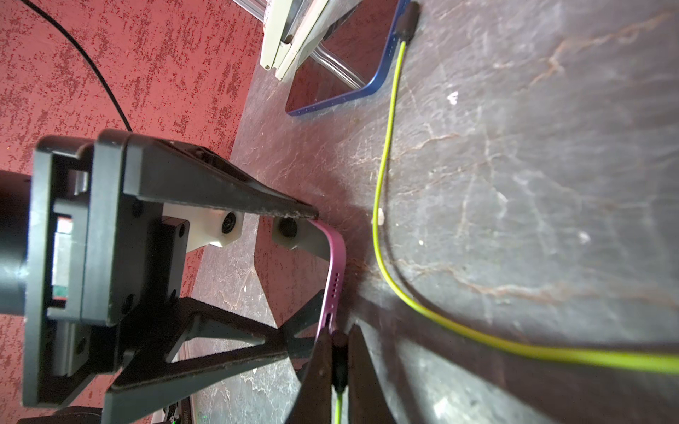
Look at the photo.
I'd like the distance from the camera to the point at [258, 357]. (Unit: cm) Estimated at 12.7 cm.
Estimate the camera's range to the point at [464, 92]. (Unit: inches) Depth: 3.9 in.
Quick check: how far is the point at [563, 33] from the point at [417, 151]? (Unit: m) Straight line: 0.056 m.
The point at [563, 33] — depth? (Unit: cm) It's 7.5 cm away.
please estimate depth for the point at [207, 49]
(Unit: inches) 22.3 in.
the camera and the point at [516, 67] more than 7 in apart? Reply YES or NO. NO
